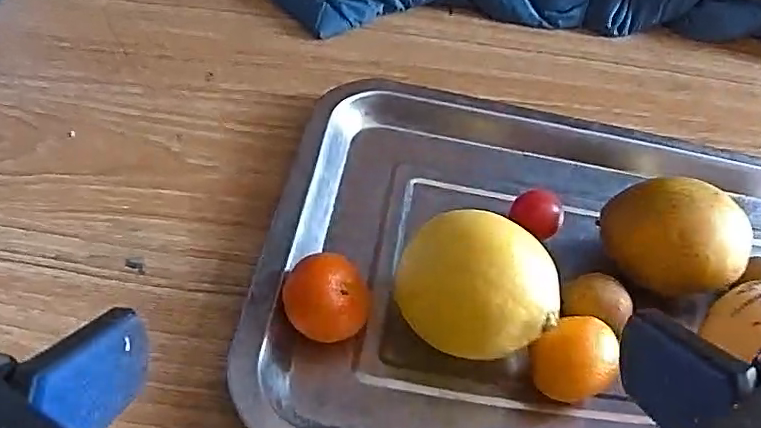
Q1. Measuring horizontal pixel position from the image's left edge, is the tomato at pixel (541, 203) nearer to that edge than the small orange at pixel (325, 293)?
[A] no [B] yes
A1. [A] no

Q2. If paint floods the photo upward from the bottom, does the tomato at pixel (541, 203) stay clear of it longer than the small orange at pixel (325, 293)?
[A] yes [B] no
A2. [A] yes

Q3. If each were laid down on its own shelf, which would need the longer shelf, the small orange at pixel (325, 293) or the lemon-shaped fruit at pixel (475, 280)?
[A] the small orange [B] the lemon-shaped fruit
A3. [B] the lemon-shaped fruit

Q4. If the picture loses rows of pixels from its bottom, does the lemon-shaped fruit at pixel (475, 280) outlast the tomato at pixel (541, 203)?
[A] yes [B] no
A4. [B] no

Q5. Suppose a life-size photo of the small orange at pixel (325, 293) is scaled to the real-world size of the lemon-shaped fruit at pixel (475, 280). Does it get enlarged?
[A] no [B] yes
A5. [B] yes

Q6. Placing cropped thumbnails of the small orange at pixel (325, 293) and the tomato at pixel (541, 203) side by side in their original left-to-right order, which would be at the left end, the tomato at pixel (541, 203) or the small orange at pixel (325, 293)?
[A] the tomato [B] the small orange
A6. [B] the small orange

